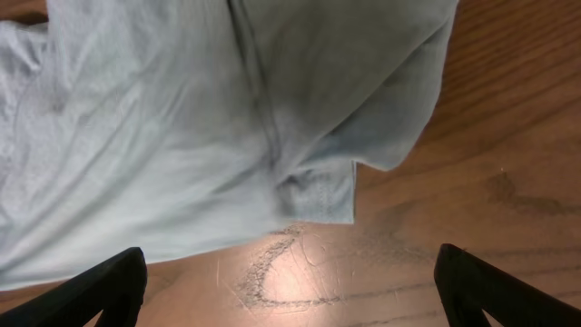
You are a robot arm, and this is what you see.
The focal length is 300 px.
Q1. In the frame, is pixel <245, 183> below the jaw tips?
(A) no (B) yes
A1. A

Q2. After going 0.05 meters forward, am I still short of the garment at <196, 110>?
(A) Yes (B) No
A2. A

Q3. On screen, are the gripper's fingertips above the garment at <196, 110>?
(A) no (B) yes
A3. A

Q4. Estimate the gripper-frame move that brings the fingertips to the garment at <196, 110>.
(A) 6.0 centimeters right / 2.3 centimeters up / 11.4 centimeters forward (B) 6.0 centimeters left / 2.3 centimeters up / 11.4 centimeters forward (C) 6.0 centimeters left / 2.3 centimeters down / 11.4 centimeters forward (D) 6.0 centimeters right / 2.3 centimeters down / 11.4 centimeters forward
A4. B

